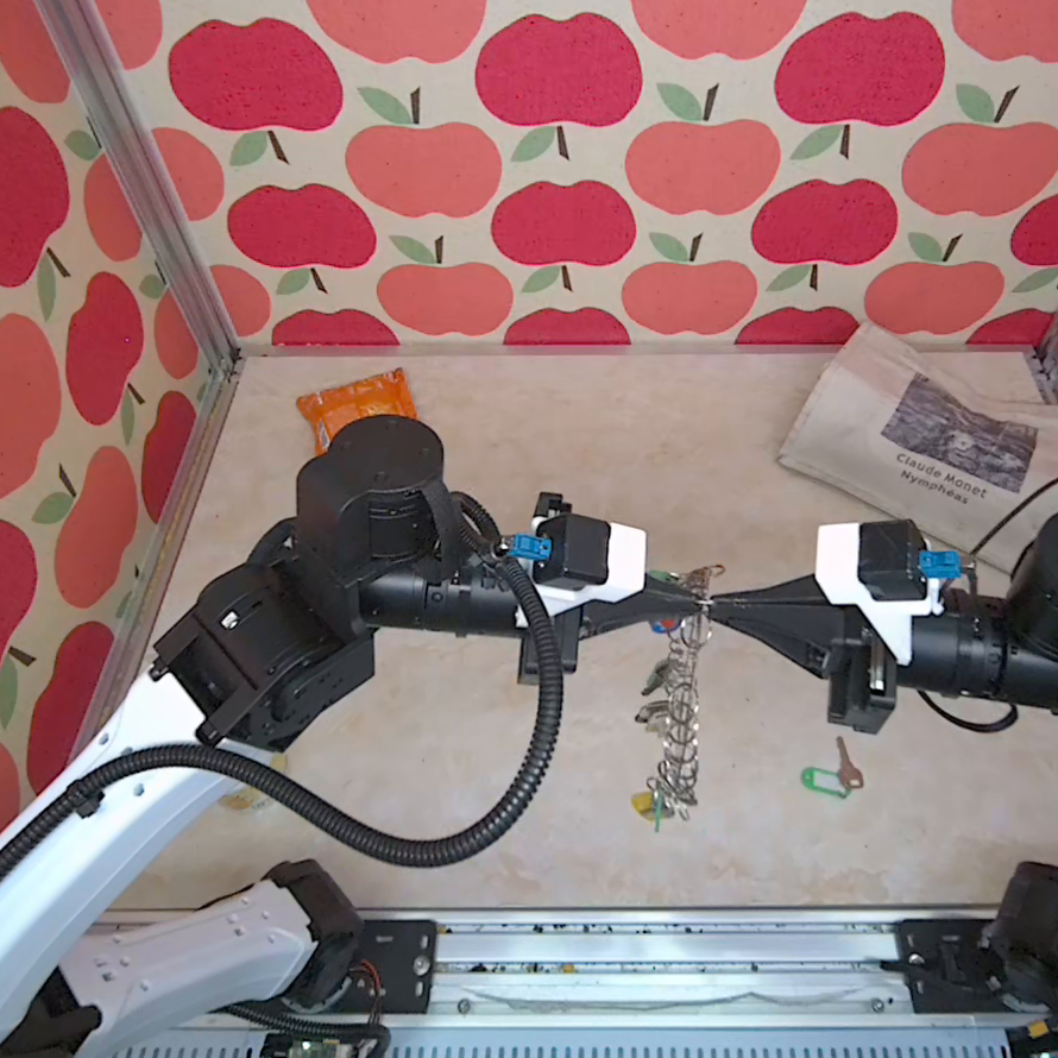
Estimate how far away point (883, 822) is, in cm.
83.3
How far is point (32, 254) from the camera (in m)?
0.878
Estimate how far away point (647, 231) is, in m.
1.140
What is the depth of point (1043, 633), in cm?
42.5
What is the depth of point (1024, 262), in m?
1.169
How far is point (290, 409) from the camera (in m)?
1.171
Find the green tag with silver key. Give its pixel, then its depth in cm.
(839, 782), 85.0 cm
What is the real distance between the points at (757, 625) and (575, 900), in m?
0.428
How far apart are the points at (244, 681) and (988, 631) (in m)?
0.384
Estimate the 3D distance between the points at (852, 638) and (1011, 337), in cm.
96.8
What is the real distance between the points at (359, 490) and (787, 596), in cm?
24.1
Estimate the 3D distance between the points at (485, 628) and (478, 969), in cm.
46.2
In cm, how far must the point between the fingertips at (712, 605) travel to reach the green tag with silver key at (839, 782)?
44.7
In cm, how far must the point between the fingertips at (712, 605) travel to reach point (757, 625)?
2.9
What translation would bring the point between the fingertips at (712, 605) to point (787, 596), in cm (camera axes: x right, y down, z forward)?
3.8, -1.0, -2.6
